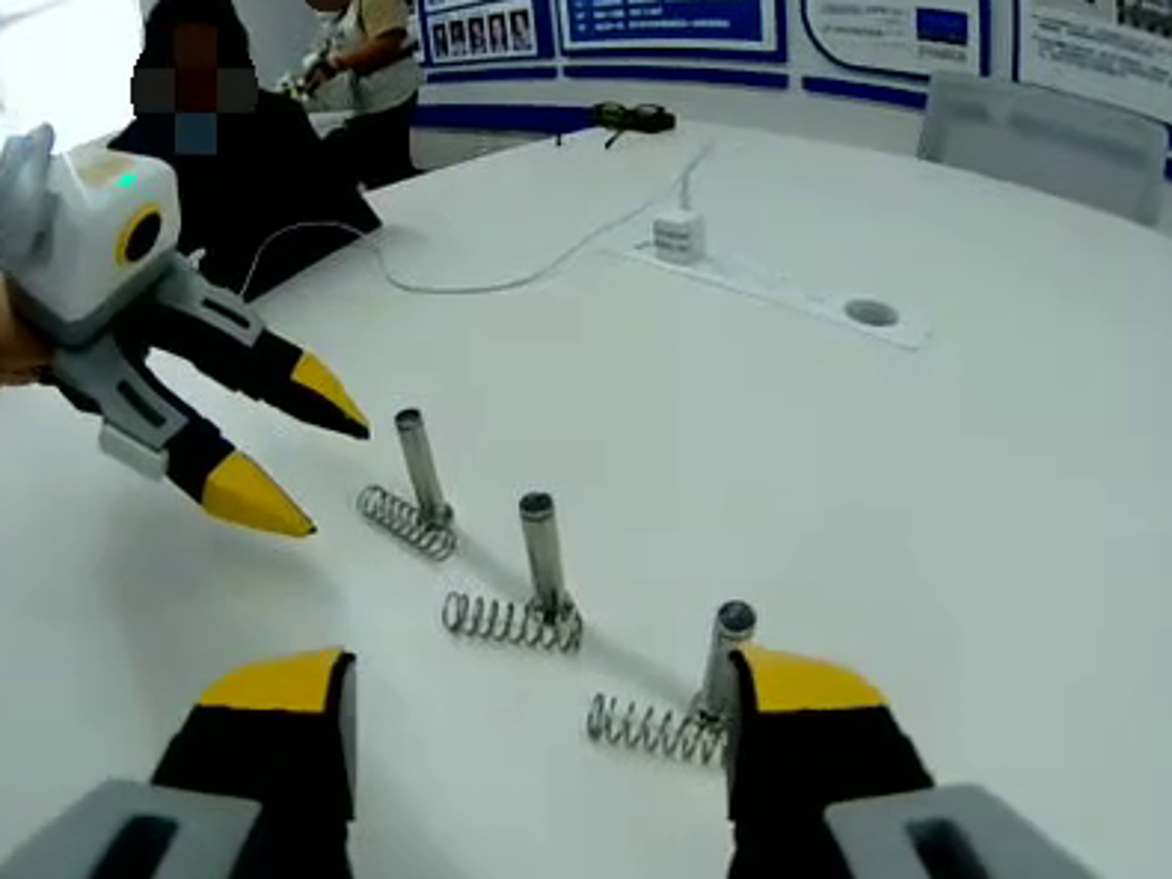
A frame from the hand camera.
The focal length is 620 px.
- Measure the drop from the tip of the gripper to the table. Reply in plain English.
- To bring its tips level with the table, the hand must descend 3.2 in.
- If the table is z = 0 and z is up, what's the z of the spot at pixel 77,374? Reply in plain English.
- Relative to the table, the height of the spot at pixel 77,374 is 4.3 in.
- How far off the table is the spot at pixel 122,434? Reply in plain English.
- Relative to the table, the height of the spot at pixel 122,434 is 3.4 in.
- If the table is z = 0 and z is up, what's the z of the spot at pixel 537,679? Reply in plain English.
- The spot at pixel 537,679 is 0.0 in above the table.
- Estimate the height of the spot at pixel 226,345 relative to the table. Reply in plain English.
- The spot at pixel 226,345 is 3.4 in above the table.
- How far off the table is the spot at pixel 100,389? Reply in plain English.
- Relative to the table, the height of the spot at pixel 100,389 is 4.0 in.
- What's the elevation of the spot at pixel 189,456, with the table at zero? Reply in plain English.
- The spot at pixel 189,456 is 2.7 in above the table.
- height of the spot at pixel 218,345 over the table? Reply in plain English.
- Relative to the table, the height of the spot at pixel 218,345 is 3.4 in.
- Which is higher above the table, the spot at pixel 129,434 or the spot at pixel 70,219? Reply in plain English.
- Of the spot at pixel 129,434 and the spot at pixel 70,219, the spot at pixel 70,219 is higher.
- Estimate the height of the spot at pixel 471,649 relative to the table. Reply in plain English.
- The spot at pixel 471,649 is 0.0 in above the table.
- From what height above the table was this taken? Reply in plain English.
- The lens's height over the table is 7.8 in.
